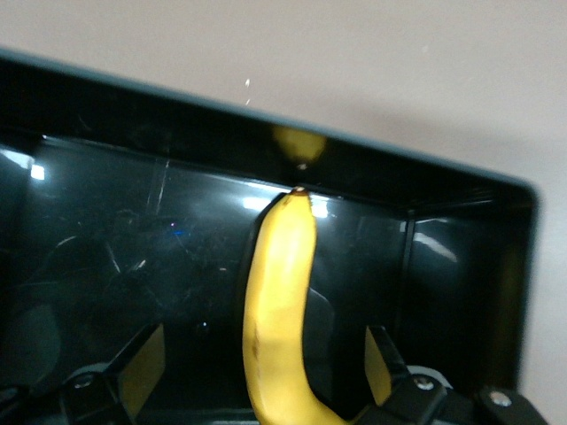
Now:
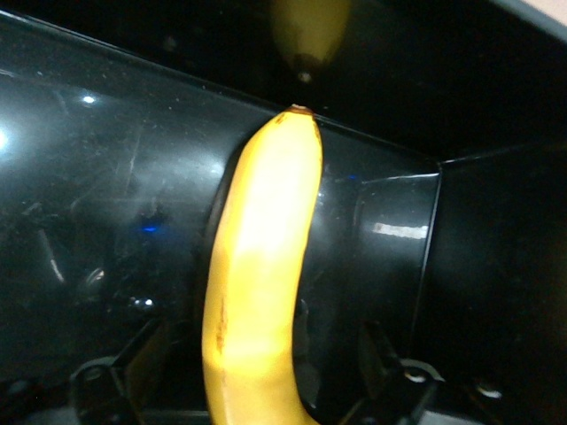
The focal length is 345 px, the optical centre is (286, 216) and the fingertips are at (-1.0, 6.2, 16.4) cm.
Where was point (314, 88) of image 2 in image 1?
[309, 172]
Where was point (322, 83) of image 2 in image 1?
[314, 170]
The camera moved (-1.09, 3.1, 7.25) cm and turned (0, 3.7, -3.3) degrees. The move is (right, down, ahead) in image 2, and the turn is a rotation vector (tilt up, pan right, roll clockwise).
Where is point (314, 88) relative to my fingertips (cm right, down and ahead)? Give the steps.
In image 1: (309, 172)
Lens distortion: small
With the camera's turn undone = (309, 172) rotated by (0, -3.7, 3.3) degrees = (289, 173)
Disparity in y = 173 - 88 = 85 px
Pixels from centre = 173 - 216 = -43 px
Depth = (focal length · move down - pixels from centre · move ahead) / disparity = (345 · 3.1 - (-43) · 7.25) / 85 = (1069.5 - (-311.75)) / 85 = 1381.25 / 85 = 16.2 cm
Right of the camera = (x - centre x) · depth / focal length = (314 - 286) · 16.2 / 345 = 1.3 cm
Down from the camera = (y - centre y) · depth / focal length = (88 - 216) · 16.2 / 345 = -6.0 cm
From the fingertips = (right, down, depth) - fingertips = (1.3, -6.0, 16.2) - (-1.0, 6.2, 16.4) = (2.3, -12.2, -0.2) cm
Is that point where the fingertips would close? no
